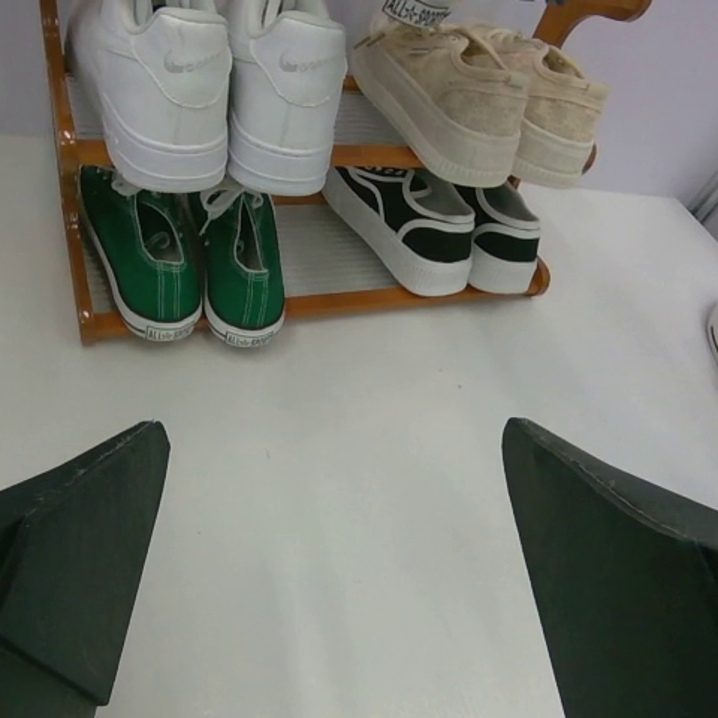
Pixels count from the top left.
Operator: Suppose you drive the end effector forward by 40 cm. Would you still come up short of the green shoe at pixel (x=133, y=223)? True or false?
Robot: False.
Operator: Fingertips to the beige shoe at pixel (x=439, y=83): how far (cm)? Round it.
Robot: Distance is 41 cm.
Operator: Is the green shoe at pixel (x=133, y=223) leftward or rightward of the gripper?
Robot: My answer: left.
